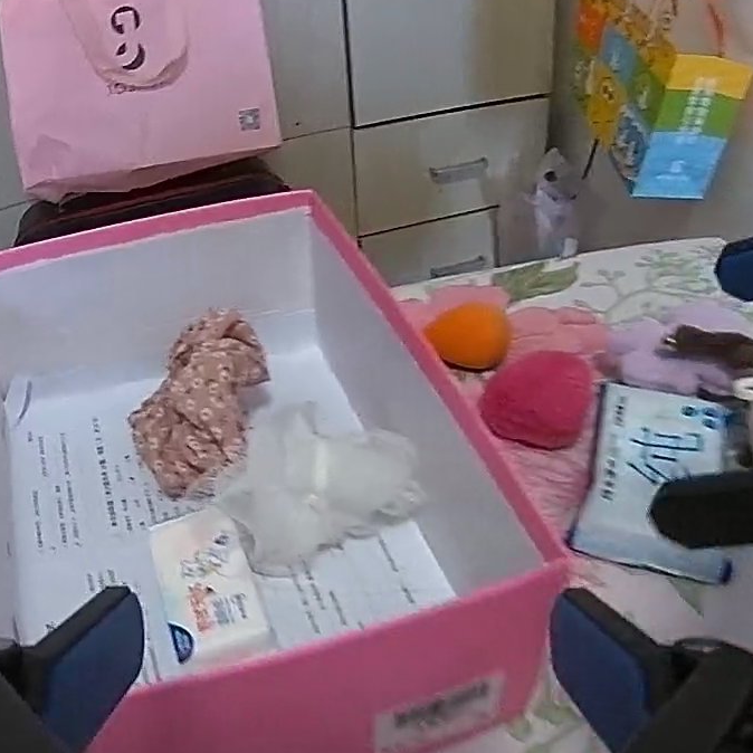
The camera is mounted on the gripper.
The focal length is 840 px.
Operator: Edge to edge, how wide is the red plush heart?
Robot: Roughly 0.058 meters.
Operator: Give an estimate of the distance between the pink box located at x=64, y=330 and the orange ball located at x=468, y=334.
Robot: Roughly 0.235 meters.
Operator: How far away does the pink scrunchie sit from the point where this was shot?
Robot: Roughly 0.409 meters.
Operator: Estimate how far from the lens the pink box is.
Robot: Roughly 0.459 meters.
